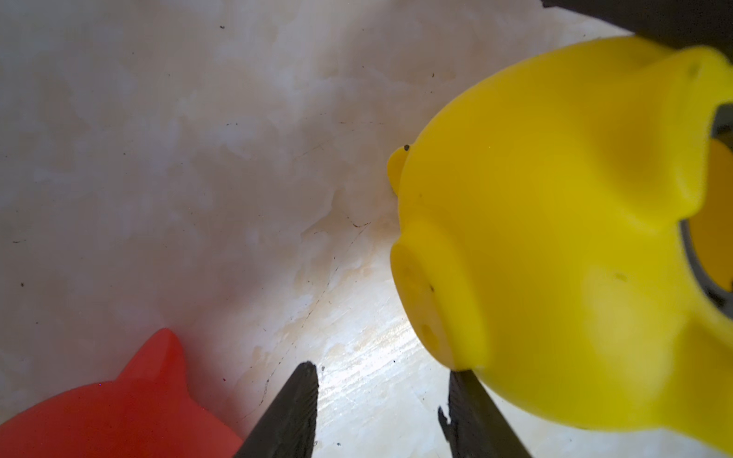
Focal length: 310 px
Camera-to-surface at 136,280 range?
14.5 cm.

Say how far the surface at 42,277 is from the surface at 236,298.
8.0 cm.

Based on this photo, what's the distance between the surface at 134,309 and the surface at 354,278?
9.9 cm.

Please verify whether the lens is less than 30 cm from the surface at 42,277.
Yes.

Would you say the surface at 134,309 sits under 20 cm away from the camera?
Yes.

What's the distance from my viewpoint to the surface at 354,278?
15.5 cm.

